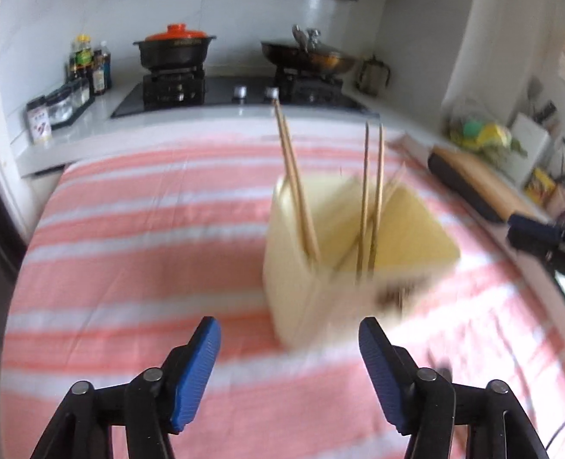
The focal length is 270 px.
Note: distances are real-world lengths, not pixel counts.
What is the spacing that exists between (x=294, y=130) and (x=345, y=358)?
0.510m

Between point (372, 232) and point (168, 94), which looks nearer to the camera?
point (372, 232)

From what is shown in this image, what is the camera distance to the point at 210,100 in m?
0.615

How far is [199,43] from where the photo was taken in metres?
0.593

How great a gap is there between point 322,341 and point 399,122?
777mm

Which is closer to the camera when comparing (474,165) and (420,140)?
(474,165)

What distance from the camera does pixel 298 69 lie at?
0.699 meters

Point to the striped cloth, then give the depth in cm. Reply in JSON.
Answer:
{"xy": [139, 235], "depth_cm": 32.2}

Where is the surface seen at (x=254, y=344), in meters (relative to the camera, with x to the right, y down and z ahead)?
(-0.028, 0.112, 0.244)

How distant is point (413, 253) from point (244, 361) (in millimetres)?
208

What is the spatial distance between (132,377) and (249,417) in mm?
116

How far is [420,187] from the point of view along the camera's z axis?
549 millimetres

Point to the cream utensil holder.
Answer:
[332, 260]

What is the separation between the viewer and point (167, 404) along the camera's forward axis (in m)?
0.059

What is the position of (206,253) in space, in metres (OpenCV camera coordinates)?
(-0.094, 0.029, 0.318)

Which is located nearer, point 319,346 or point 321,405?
point 321,405

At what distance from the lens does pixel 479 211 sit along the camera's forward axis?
478 mm

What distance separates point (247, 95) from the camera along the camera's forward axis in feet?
2.202

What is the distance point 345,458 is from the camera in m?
0.166
